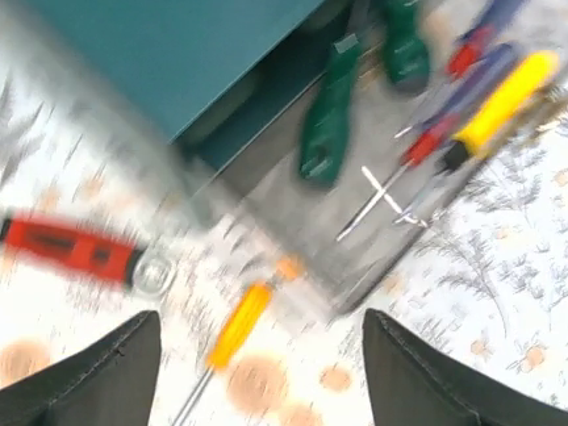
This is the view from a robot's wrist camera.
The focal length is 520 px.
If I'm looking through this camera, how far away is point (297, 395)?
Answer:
about 359mm
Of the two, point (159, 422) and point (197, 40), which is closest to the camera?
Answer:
point (197, 40)
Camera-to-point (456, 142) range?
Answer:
about 309mm
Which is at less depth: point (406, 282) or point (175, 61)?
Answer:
point (175, 61)
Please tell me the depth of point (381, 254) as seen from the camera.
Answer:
about 390mm
